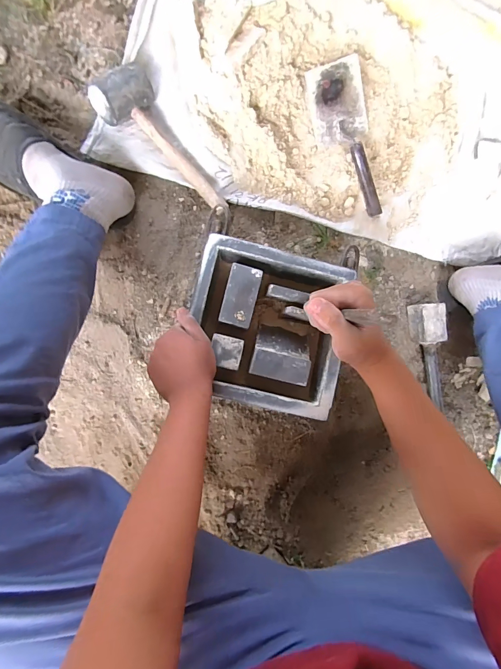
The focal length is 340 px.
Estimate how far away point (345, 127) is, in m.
0.625
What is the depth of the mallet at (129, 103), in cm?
60.0
